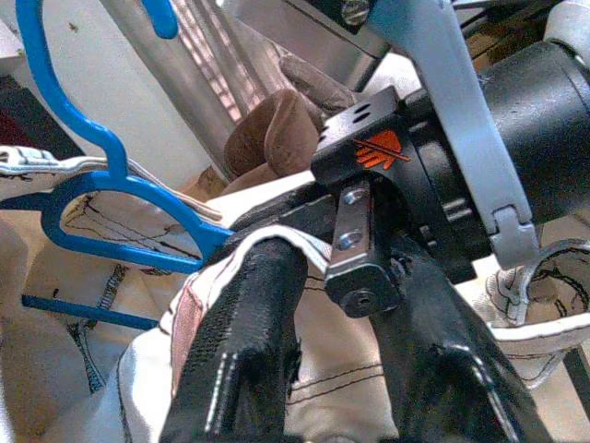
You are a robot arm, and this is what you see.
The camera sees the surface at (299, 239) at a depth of 0.10 m.
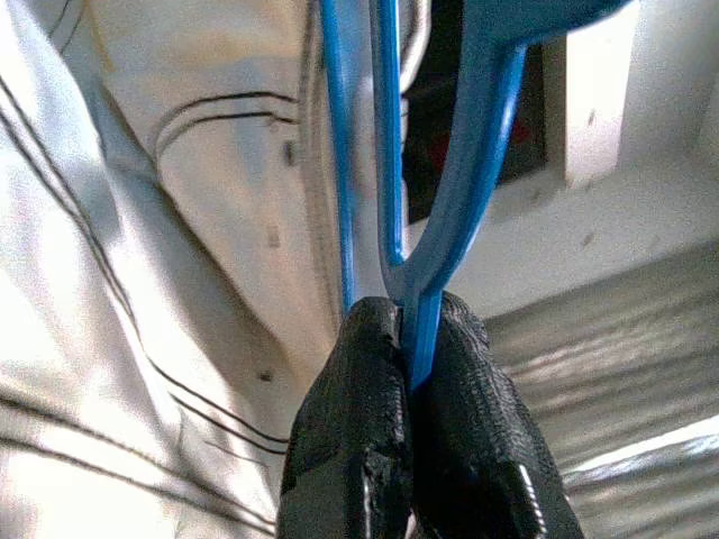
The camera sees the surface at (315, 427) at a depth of 0.06 m.
